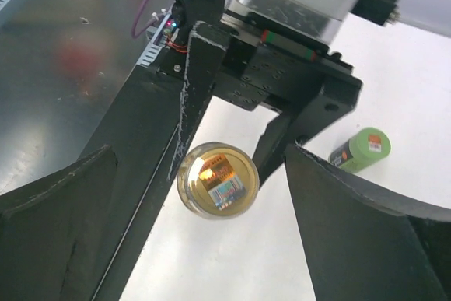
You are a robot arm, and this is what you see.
Prompt: How far does the gold lid sit from the gripper fingertips?
Response: 2.0 cm

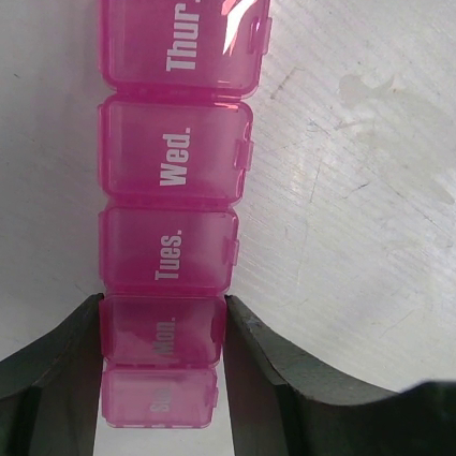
Prompt: How far does the pink pill organizer located at 180,54 sit from the gripper fingertips?
Response: 8.2 cm

